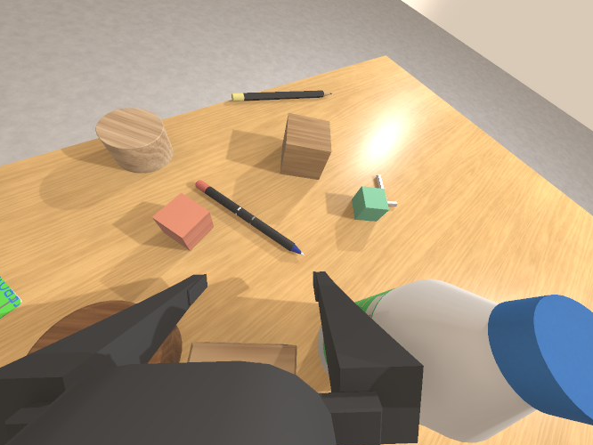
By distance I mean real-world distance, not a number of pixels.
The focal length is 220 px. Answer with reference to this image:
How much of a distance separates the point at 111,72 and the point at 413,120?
2038 millimetres

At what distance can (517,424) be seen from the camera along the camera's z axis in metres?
0.181

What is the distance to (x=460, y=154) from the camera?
337 mm

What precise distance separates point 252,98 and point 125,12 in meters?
2.603

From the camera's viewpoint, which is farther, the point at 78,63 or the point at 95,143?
the point at 78,63

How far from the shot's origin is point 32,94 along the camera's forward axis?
1334 millimetres

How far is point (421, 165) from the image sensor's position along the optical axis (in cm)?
30.7

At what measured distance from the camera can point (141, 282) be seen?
0.177 m

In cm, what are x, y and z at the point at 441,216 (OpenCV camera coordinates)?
(17.9, -0.7, 27.0)

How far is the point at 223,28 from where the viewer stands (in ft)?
6.764

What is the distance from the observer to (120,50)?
5.426 feet

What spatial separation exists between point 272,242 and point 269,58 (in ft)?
7.642

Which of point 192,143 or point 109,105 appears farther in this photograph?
point 109,105

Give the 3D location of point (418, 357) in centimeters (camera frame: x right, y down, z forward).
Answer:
(4.5, 4.9, 8.1)

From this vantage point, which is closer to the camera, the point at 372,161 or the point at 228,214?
the point at 228,214

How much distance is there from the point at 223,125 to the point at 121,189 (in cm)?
12.7

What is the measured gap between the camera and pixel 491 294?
0.765 feet
